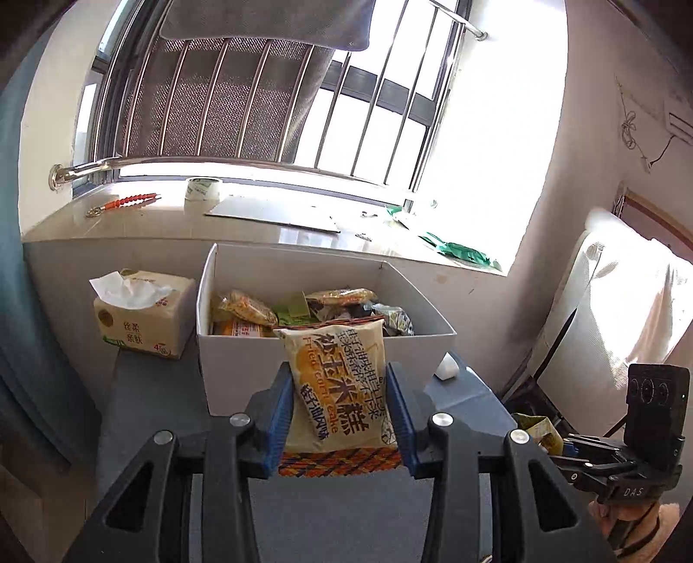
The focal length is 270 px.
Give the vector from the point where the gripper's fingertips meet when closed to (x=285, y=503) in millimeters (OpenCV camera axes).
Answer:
(-53, 156, 62)

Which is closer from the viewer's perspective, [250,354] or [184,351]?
[250,354]

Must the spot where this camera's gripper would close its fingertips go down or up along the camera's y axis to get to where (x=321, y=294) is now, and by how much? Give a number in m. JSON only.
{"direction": "up", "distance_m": 0.043}

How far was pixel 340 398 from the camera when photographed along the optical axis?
0.344 ft

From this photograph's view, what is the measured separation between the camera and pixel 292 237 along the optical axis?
452 mm

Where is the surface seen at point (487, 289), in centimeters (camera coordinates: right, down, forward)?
(41.0, -3.0, 67.3)

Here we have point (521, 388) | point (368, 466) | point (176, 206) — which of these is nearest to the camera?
point (368, 466)

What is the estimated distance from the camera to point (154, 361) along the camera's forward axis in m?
0.283

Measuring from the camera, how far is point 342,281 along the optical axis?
44.6 cm

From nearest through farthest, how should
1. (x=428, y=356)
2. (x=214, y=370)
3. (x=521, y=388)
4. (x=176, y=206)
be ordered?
1. (x=214, y=370)
2. (x=428, y=356)
3. (x=176, y=206)
4. (x=521, y=388)

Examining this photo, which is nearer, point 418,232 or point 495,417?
point 495,417

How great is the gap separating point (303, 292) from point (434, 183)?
82.9 cm

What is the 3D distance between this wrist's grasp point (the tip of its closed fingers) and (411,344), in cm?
16.5

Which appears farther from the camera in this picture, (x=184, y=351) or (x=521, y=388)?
(x=521, y=388)

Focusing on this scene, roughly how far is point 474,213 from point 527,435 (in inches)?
34.79

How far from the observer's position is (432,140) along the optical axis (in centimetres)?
89.8

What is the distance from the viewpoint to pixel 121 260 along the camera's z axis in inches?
12.47

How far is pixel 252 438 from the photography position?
6.8cm

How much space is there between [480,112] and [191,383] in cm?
111.7

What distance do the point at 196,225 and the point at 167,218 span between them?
0.076 metres

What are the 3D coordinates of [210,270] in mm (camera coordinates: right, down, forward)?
(-174, -39, 323)

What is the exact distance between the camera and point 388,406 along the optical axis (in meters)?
0.101

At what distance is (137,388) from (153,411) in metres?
0.042

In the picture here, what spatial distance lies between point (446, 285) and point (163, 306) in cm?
57.1

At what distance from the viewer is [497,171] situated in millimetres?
677

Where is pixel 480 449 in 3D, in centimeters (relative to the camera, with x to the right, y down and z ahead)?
(4.2, 4.5, 6.3)

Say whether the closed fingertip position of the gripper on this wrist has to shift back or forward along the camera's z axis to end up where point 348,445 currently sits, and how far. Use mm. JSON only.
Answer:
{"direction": "back", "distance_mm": 34}
